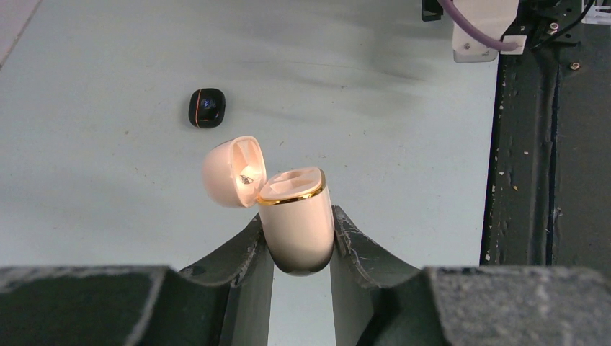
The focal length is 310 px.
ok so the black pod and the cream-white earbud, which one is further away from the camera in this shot The black pod is further.
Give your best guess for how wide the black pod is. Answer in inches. The black pod: about 1.7 in.
